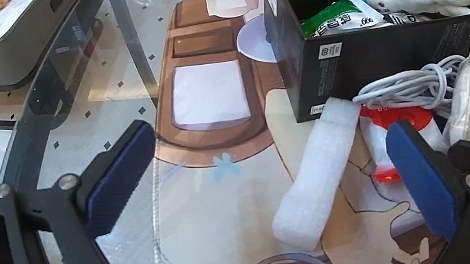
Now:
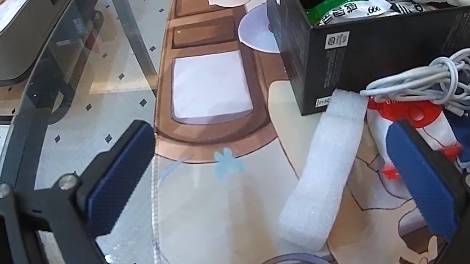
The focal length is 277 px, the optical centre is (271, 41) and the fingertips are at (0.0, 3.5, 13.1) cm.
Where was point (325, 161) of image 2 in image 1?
[318, 165]
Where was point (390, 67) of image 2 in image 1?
[382, 74]
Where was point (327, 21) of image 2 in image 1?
[322, 32]
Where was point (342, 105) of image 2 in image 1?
[335, 112]
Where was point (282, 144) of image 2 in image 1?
[278, 149]
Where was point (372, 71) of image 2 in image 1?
[364, 80]
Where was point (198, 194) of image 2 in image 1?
[196, 197]
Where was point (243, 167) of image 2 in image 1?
[241, 172]
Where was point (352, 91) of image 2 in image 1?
[345, 99]
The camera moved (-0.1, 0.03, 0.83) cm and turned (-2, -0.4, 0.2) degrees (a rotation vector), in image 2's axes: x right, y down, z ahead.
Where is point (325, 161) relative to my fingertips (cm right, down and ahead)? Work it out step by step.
Match in image 1: (318, 165)
Lens distortion: too large to triangulate
Depth by eye ~ 12.3 cm
Right of the camera ~ 2.6 cm
Down from the camera ~ 5.8 cm
From the fingertips = (right, down, depth) - fingertips = (2.6, 5.8, 12.3) - (0.0, 3.5, 13.1) = (2.6, 2.3, -0.8) cm
Would closing now pinch that exact spot? no
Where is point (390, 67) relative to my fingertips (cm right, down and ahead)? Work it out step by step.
Match in image 1: (382, 74)
Lens distortion: small
With the camera's turn undone = (382, 74) rotated by (2, 0.4, -0.2) degrees = (384, 64)
Parallax in x = 384 - 390 = -6 px, too small to triangulate
Depth by eye ~ 16.9 cm
Right of the camera ~ 7.7 cm
Down from the camera ~ 1.7 cm
From the fingertips = (right, down, depth) - fingertips = (7.7, 1.7, 16.9) - (0.0, 3.5, 13.1) = (7.7, -1.8, 3.8) cm
Would closing now pinch that exact spot? no
